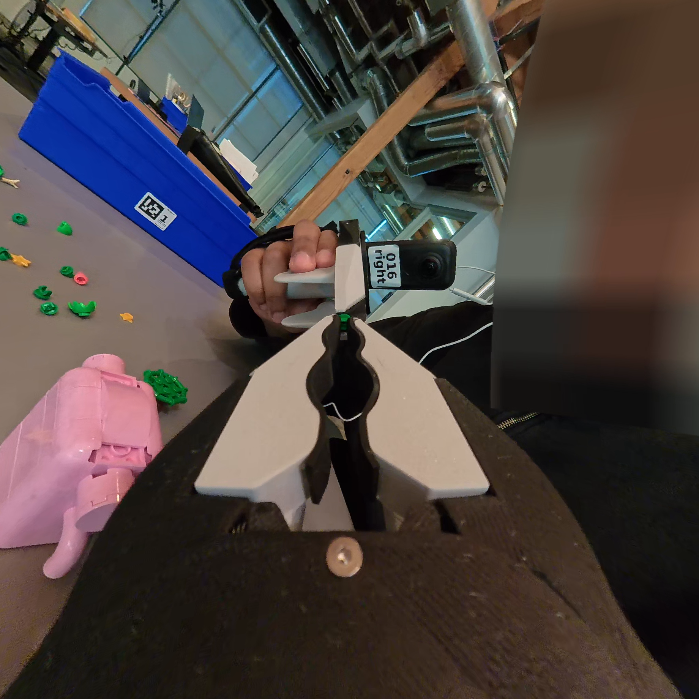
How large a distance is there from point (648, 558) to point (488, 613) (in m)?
0.262

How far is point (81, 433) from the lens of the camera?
102 millimetres

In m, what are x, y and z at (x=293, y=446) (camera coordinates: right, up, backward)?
(-0.013, -0.023, -0.073)

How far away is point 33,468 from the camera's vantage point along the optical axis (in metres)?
0.099

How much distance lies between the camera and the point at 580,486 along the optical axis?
0.247 m

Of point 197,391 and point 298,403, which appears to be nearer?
point 298,403

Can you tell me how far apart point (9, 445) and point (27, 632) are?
6.2 centimetres

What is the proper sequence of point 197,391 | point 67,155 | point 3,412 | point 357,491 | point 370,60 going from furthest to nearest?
1. point 370,60
2. point 67,155
3. point 357,491
4. point 197,391
5. point 3,412

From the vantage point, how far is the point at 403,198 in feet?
15.679

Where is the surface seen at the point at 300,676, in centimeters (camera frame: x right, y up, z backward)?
(-0.6, -4.1, -3.9)

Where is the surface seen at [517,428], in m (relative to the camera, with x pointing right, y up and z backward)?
(0.159, -0.074, -0.291)

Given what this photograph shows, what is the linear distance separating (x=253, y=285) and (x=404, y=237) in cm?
428.7

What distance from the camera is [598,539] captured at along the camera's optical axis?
0.223 m

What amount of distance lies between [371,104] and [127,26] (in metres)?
4.097

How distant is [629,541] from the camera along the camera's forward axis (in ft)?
0.705

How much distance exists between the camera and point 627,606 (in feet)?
0.647

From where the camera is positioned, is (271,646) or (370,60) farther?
(370,60)

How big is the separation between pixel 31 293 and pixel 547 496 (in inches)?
11.07

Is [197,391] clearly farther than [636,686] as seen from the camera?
Yes

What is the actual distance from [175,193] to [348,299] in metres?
0.381

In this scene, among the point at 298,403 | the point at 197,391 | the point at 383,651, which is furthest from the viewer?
the point at 197,391

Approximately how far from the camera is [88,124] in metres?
0.340

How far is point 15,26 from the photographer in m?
3.314
